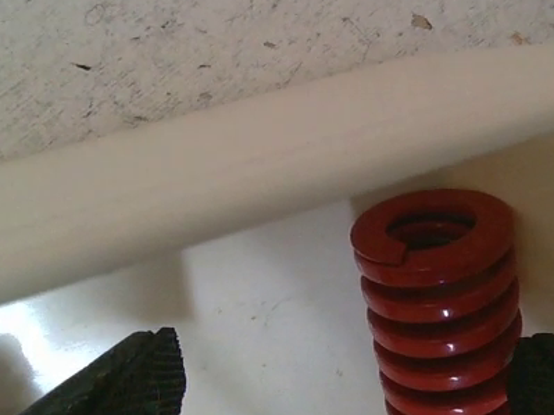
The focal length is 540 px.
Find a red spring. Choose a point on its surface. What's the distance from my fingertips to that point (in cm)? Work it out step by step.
Where the fingertips would meet: pixel (351, 364), depth ≈ 9.5 cm
Red spring: pixel (432, 250), depth ≈ 9.2 cm
Ahead = object depth - fingertip depth = 9.2 - 9.5 = -0.3 cm
Right of the fingertips ≈ 1.4 cm
Down from the fingertips ≈ -2.1 cm
Straight-line distance = √(ahead² + right² + down²) = √((-0.3)² + 1.4² + (-2.1)²) = 2.5 cm
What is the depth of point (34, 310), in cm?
9.8
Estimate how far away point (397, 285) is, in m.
0.092
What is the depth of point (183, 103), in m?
0.100
